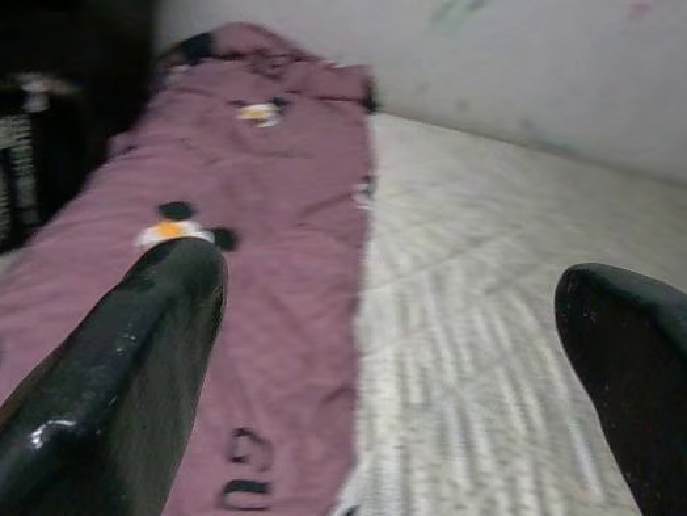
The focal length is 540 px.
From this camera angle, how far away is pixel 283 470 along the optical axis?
453mm

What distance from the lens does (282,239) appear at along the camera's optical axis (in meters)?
0.730

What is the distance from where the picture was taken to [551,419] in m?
0.599

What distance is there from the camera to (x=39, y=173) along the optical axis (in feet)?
3.598

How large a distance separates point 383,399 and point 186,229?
0.354m

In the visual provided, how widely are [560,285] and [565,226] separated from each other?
1.018 m

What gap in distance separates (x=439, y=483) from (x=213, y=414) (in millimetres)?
220

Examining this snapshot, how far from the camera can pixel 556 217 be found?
3.489ft

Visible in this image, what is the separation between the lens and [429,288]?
757mm

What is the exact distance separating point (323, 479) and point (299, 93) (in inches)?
35.96

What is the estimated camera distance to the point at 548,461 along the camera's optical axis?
1.810 ft

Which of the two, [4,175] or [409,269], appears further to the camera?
[4,175]

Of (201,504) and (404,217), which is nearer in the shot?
(201,504)

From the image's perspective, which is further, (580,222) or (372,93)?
(372,93)

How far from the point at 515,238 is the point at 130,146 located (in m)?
0.680

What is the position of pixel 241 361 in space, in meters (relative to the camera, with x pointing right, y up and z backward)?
(-0.103, -0.105, -0.549)

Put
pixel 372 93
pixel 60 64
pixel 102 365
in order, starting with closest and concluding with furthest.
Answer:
pixel 102 365 → pixel 60 64 → pixel 372 93

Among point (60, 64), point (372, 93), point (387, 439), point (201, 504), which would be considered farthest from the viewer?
point (372, 93)

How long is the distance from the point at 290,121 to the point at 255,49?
0.280m

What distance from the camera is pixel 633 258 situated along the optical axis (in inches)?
38.95

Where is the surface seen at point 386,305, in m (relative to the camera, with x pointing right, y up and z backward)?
(0.056, -0.062, -0.704)

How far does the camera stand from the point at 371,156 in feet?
3.417

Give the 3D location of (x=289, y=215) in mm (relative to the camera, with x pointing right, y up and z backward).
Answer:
(-80, 62, -786)
